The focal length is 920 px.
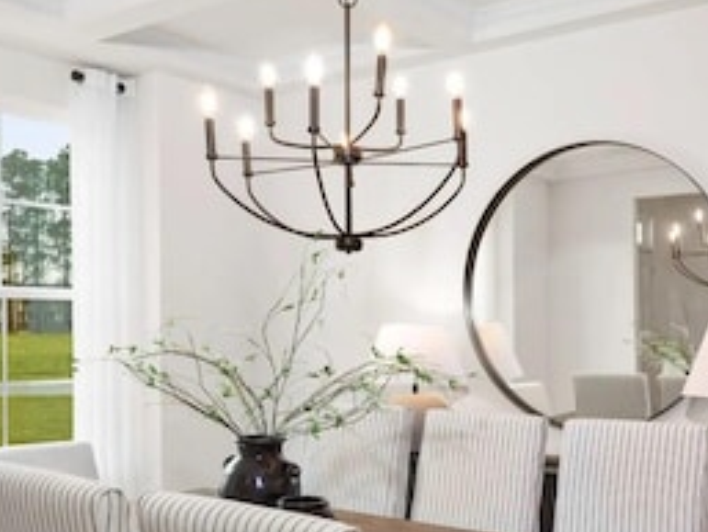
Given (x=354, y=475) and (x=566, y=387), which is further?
(x=566, y=387)

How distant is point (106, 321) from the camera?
14.5ft

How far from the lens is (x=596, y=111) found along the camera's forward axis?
385cm

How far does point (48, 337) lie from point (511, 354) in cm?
215

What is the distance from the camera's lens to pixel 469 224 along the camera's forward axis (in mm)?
4226

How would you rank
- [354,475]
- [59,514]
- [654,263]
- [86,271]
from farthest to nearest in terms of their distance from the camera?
[86,271], [654,263], [354,475], [59,514]

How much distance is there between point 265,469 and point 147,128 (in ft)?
8.72

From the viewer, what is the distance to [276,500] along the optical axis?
7.85 ft

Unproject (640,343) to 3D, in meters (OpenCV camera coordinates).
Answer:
(1.18, 0.32, 3.69)

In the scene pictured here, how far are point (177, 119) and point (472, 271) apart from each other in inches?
65.0

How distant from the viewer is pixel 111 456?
14.3ft

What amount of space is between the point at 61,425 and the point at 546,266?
2370mm

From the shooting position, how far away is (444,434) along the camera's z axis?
2.96 m

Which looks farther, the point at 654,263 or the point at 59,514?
the point at 654,263

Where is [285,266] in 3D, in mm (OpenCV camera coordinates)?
(-361, 8, 5022)

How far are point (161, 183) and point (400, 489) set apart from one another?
2.20m

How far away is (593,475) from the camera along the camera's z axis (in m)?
2.60

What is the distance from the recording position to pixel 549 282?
13.1ft

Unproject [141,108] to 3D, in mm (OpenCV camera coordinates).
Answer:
(-1022, -755, 4662)

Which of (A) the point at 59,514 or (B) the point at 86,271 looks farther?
(B) the point at 86,271

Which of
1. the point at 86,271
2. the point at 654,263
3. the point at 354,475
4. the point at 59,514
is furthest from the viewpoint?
the point at 86,271

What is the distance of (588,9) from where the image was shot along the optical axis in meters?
3.71

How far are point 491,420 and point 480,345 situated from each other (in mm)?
1310
